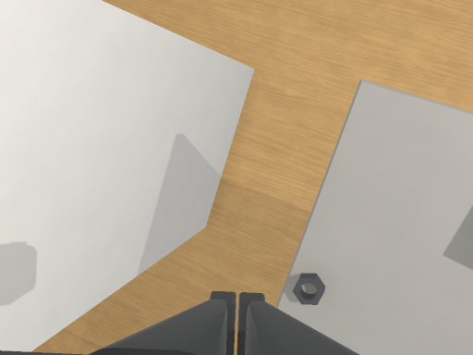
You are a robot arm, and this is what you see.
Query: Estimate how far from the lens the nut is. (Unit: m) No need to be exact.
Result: ~0.39 m
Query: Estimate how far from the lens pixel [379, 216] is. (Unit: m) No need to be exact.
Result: ~0.37 m
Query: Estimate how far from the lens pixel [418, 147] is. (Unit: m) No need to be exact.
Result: ~0.35 m
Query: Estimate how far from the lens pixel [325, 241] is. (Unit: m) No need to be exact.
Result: ~0.39 m
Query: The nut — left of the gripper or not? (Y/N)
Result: N
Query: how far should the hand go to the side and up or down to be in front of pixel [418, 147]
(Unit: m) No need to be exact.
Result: 0.15 m right, 0.04 m up
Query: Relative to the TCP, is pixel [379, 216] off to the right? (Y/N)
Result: Y
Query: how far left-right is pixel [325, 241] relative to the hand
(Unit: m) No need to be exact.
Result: 0.08 m right
